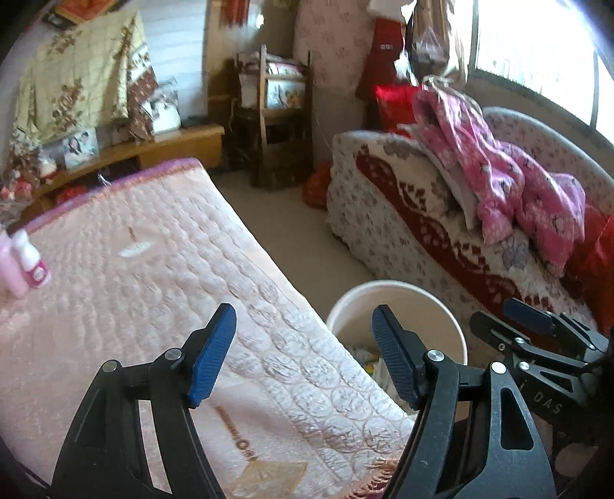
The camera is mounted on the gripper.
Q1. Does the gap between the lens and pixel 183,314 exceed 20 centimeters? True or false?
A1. True

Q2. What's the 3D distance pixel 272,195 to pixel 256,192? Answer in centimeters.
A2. 11.7 centimeters

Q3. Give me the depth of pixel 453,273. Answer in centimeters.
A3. 55.1 centimeters

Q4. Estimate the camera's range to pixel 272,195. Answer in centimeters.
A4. 141.7 centimeters

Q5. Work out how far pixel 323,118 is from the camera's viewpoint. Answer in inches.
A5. 56.0 inches

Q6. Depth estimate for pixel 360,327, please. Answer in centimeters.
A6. 49.9 centimeters

